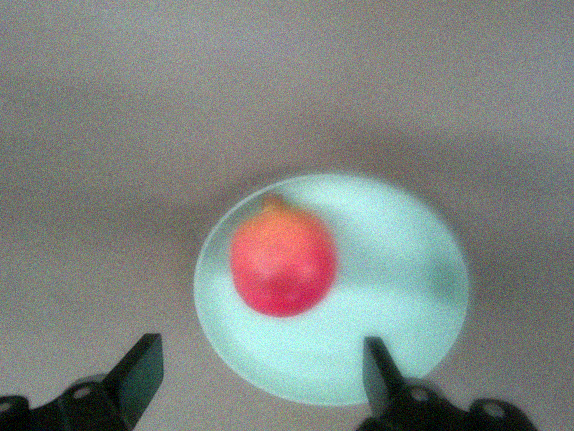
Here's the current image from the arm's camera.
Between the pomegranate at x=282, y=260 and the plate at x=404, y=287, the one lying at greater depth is the plate.
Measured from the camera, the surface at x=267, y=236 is 239 millimetres away.
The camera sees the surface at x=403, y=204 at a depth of 274 millimetres.
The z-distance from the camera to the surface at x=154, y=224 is 319 millimetres.
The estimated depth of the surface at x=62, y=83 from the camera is 284 millimetres.
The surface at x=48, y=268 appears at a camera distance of 353 millimetres.
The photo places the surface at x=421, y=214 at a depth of 273 millimetres.
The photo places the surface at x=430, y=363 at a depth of 305 millimetres.
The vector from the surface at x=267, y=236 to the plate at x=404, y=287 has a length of 141 millimetres.
